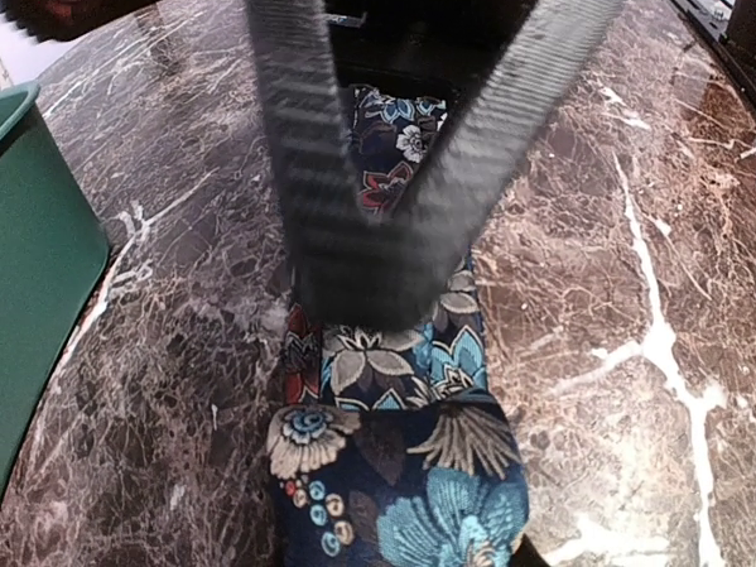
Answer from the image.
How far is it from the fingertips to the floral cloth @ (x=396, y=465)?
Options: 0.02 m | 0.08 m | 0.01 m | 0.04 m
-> 0.04 m
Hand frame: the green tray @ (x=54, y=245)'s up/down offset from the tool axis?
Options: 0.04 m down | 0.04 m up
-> 0.04 m up
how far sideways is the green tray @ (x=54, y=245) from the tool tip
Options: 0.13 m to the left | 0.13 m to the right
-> 0.13 m to the left
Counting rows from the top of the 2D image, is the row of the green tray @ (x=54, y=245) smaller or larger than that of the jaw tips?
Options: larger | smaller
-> smaller
